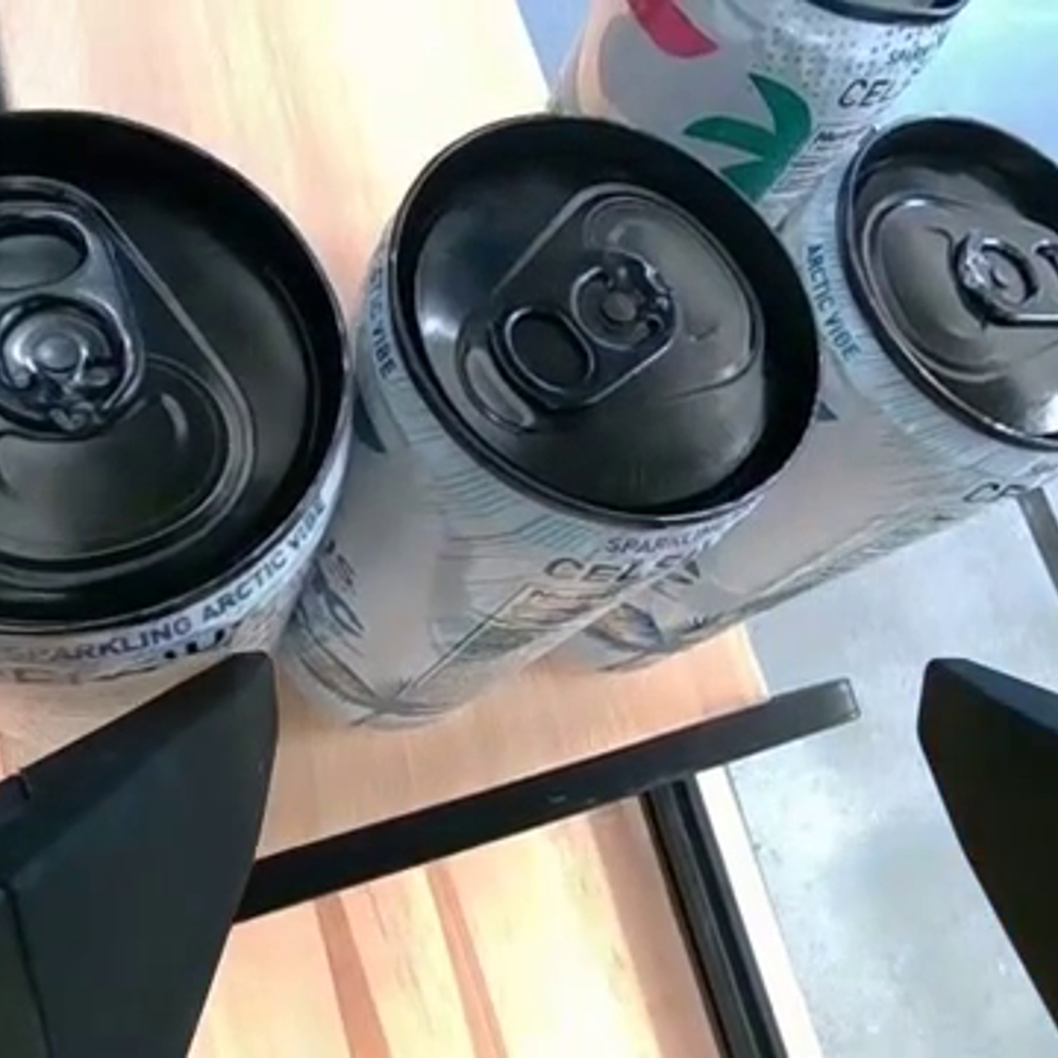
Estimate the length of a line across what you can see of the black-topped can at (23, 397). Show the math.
Real size: about 5.5 cm
Edge pixels: (23, 116), (23, 680)
Size in the image = 680 - 116 = 564 px
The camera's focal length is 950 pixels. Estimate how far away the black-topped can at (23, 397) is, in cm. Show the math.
Depth = focal length * real size / size in the image = 950 * 5.5 / 564 = 9.3 cm
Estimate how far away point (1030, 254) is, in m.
0.14
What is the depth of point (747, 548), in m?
0.16
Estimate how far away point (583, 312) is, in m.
0.11
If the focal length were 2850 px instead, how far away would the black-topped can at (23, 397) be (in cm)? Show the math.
Depth = focal length * real size / size in the image = 2850 * 5.5 / 564 = 27.8 cm
